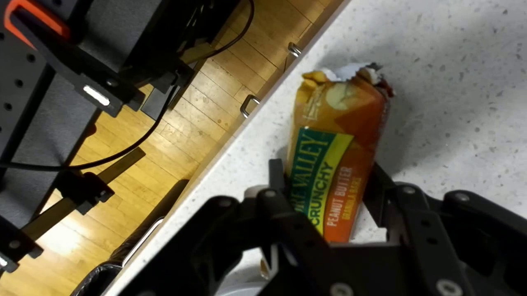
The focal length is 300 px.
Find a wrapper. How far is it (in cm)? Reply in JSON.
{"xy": [343, 95], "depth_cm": 13.1}
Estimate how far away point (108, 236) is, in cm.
134.1
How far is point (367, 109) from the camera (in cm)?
13.0
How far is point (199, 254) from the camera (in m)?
0.094
